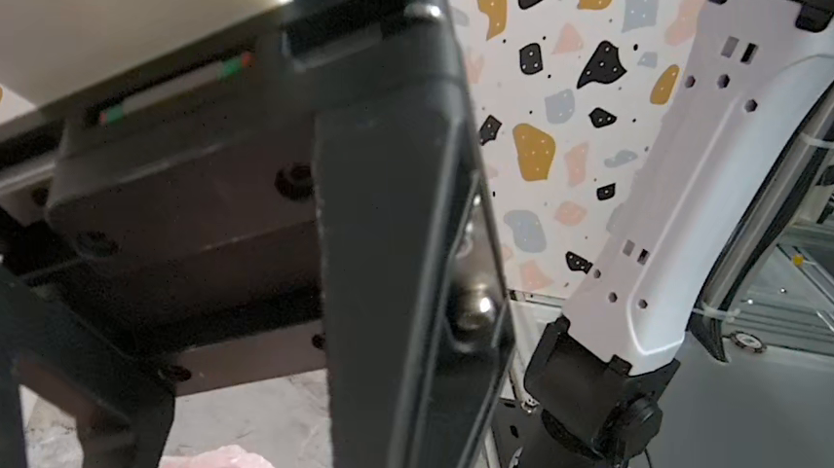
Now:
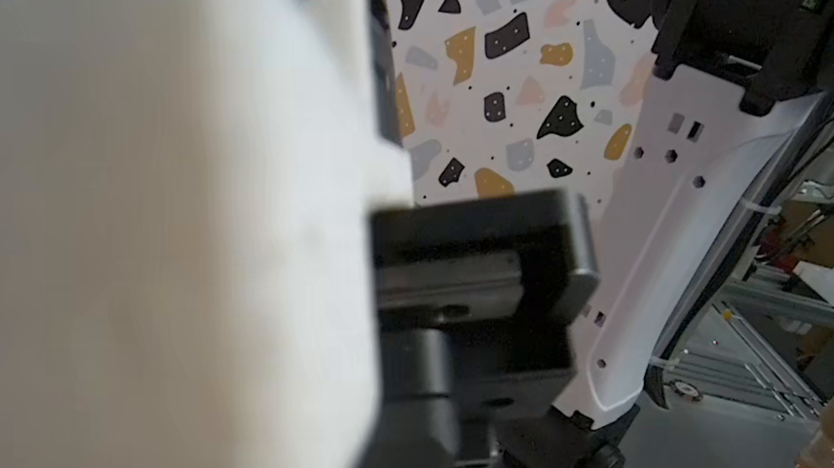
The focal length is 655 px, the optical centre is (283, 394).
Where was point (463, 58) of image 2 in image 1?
[495, 11]
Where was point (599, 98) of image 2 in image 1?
[643, 40]
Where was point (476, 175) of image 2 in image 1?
[515, 131]
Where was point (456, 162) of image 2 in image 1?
[493, 120]
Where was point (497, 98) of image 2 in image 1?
[533, 49]
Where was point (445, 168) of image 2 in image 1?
[482, 125]
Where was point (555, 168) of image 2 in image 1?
[598, 118]
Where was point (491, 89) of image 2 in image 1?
[526, 40]
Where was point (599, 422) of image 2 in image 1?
[638, 368]
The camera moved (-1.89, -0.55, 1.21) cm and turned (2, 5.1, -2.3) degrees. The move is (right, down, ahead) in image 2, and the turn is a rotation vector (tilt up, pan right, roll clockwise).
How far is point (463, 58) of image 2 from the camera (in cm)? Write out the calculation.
In image 1: (495, 11)
Lens distortion: small, but non-square pixels can throw off triangulation
Estimated depth ≈ 64.5 cm
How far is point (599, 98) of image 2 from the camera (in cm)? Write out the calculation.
In image 1: (643, 40)
Lens distortion: small, but non-square pixels can throw off triangulation
Estimated depth ≈ 66.2 cm
